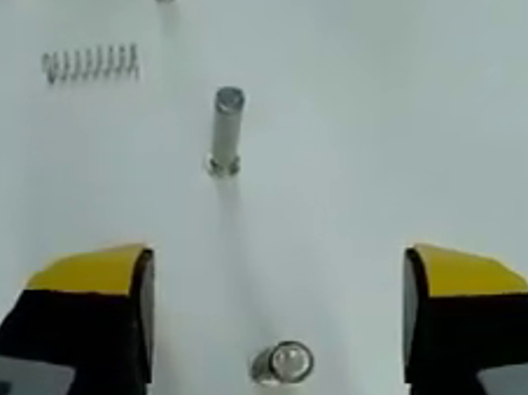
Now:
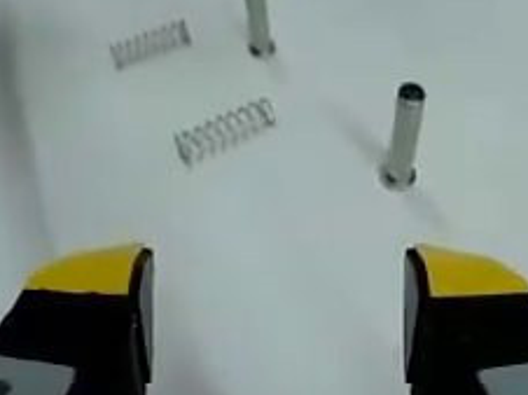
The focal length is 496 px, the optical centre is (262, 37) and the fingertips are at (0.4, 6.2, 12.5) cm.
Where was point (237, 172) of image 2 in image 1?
[87, 107]
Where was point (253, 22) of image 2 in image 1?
out of view
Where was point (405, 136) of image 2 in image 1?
[222, 134]
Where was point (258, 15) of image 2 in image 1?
out of view
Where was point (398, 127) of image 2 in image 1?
[216, 126]
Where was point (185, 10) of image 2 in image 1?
out of view
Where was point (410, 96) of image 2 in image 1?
[227, 103]
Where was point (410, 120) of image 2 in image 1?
[227, 124]
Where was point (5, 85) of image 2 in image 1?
out of view
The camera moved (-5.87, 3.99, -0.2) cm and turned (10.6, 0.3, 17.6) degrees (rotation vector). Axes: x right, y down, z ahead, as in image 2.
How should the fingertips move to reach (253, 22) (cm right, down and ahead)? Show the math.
In image 1: out of view, so can't triangulate
Depth by eye ≈ 28.7 cm
Right of the camera = (x − centre x) × depth / focal length = (253 − 262) × 28.7 / 496 = -0.5 cm
Down from the camera = (y − centre y) × depth / focal length = (22 − 37) × 28.7 / 496 = -0.9 cm
From the fingertips = (right, down, depth) − fingertips = (-0.5, -0.9, 28.7) − (0.4, 6.2, 12.5) = (-0.9, -7.1, 16.2) cm
Is that point where the fingertips would close? no
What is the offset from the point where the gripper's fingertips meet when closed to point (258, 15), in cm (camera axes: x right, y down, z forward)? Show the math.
In image 1: out of view, so can't triangulate
Depth by eye ≈ 28.4 cm
Right of the camera = (x − centre x) × depth / focal length = (258 − 262) × 28.4 / 496 = -0.2 cm
Down from the camera = (y − centre y) × depth / focal length = (15 − 37) × 28.4 / 496 = -1.3 cm
From the fingertips = (right, down, depth) − fingertips = (-0.2, -1.3, 28.4) − (0.4, 6.2, 12.5) = (-0.6, -7.5, 15.9) cm
Is that point where the fingertips would close? no
